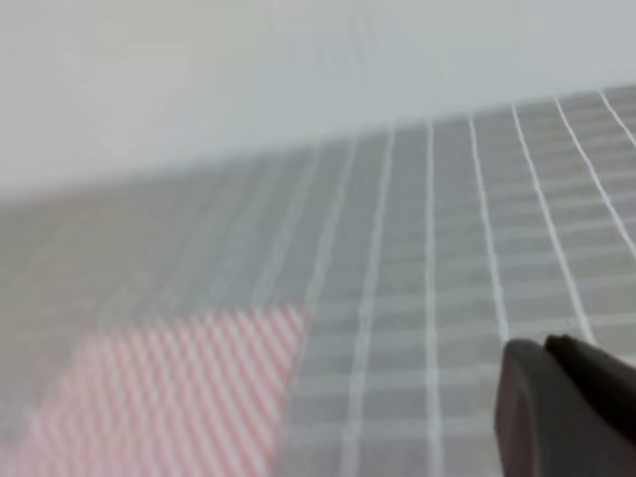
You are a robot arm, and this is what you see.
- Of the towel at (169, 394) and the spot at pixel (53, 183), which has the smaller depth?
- The towel at (169, 394) is nearer.
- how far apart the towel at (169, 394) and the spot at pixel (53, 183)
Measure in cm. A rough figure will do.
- I'd say 58 centimeters.
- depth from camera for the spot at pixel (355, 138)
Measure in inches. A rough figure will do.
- 31 inches, roughly.
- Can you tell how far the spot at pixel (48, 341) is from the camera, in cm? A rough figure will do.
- About 54 centimeters from the camera.
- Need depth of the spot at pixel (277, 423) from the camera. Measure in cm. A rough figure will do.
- 37 centimeters from the camera.
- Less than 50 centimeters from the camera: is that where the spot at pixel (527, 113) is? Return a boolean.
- False
